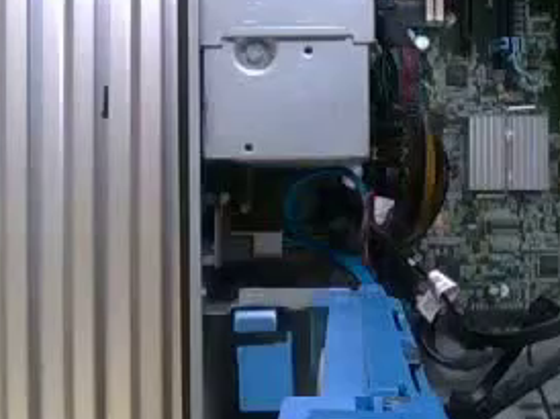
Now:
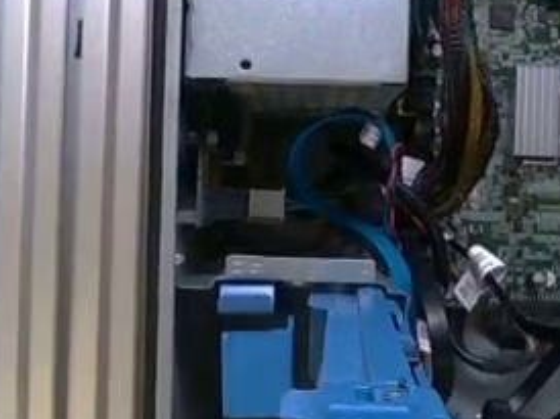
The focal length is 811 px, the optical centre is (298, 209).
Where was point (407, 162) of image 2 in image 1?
[380, 201]
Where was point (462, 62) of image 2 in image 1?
[419, 126]
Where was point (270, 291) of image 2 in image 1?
[273, 314]
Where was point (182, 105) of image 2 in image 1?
[203, 177]
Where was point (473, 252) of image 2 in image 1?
[432, 275]
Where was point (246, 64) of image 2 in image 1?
[249, 147]
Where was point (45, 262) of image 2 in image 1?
[84, 291]
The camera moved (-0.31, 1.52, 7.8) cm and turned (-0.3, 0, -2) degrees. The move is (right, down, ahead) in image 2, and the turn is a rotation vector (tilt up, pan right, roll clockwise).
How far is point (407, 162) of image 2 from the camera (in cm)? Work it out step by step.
In image 1: (380, 201)
Lens distortion: small
Without the rotation = (380, 201) rotated by (0.3, 0, 2) degrees = (380, 200)
Parallax in y = 200 - 162 = 38 px
Pixels from centre = 200 - 209 = -9 px
Depth = (focal length × move down - pixels from centre × move ahead) / parallax = (811 × 1.52 - (-9) × 7.8) / 38 = (1232.72 - (-70.2)) / 38 = 1302.92 / 38 = 34.3 cm
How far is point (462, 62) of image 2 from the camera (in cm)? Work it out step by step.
In image 1: (419, 126)
Lens distortion: small
Without the rotation = (419, 126) rotated by (0.3, 0, 2) degrees = (422, 126)
Parallax in y = 126 - 62 = 64 px
Pixels from centre = 126 - 209 = -83 px
Depth = (focal length × move down - pixels from centre × move ahead) / parallax = (811 × 1.52 - (-83) × 7.8) / 64 = (1232.72 - (-647.4)) / 64 = 1880.12 / 64 = 29.4 cm
